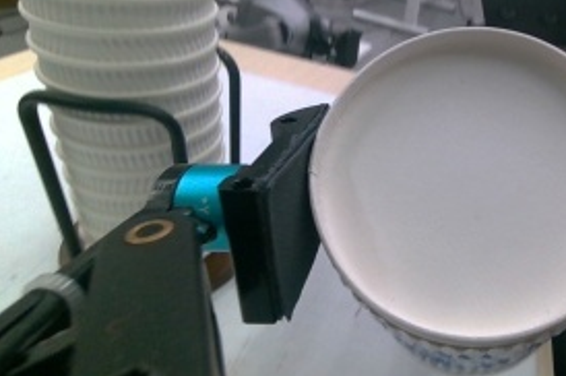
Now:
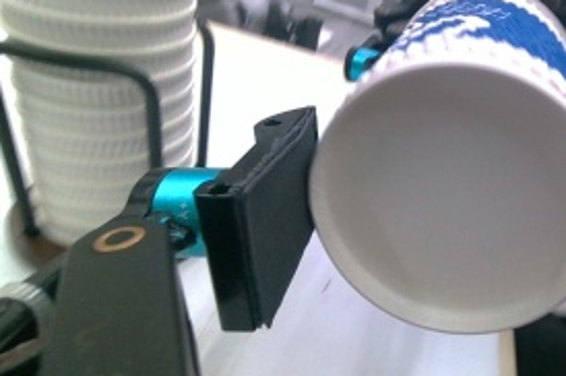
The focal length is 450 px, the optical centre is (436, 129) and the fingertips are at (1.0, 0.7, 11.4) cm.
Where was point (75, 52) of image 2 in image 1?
[103, 97]
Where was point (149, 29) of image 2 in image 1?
[171, 70]
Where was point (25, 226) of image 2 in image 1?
[72, 254]
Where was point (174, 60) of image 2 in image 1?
[198, 97]
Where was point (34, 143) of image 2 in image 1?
[75, 183]
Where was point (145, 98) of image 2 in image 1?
[170, 136]
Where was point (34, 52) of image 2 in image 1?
[67, 100]
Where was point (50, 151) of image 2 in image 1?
[89, 190]
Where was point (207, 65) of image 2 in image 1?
[234, 94]
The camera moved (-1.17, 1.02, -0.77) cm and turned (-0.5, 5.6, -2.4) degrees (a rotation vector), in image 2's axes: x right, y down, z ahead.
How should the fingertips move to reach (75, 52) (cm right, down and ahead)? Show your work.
Match in image 1: (103, 97)
Lens distortion: small
With the camera's turn undone = (103, 97) rotated by (0.5, -5.6, 2.4) degrees = (31, 74)
Disparity in x = 31 - 75 = -44 px
Pixels from centre = 31 - 436 = -405 px
Depth = (focal length × move right - pixels from centre × move ahead) / disparity = (450 × (-1.17) - (-405) × (-0.77)) / (-44) = (-526.5 - 311.85) / (-44) = -838.35 / (-44) = 19.1 cm
Right of the camera ≈ -15.5 cm
Down from the camera ≈ -3.3 cm
From the fingertips = (right, down, depth) - fingertips = (-15.5, -3.3, 19.1) - (1.0, 0.7, 11.4) = (-16.5, -4.0, 7.7) cm
Is that point where the fingertips would close? no
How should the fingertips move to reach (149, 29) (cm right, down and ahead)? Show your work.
Match in image 1: (171, 70)
Lens distortion: small
With the camera's turn undone = (171, 70) rotated by (0.5, -5.6, 2.4) degrees = (111, 49)
Disparity in x = 111 - 149 = -38 px
Pixels from centre = 111 - 436 = -325 px
Depth = (focal length × move right - pixels from centre × move ahead) / disparity = (450 × (-1.17) - (-325) × (-0.77)) / (-38) = (-526.5 - 250.25) / (-38) = -776.75 / (-38) = 20.4 cm
Right of the camera = (x - centre x) × depth / focal length = (149 - 436) × 20.4 / 450 = -13.0 cm
Down from the camera = (y - centre y) × depth / focal length = (29 - 129) × 20.4 / 450 = -4.5 cm
From the fingertips = (right, down, depth) - fingertips = (-13.0, -4.5, 20.4) - (1.0, 0.7, 11.4) = (-14.0, -5.2, 9.0) cm
Is that point where the fingertips would close? no
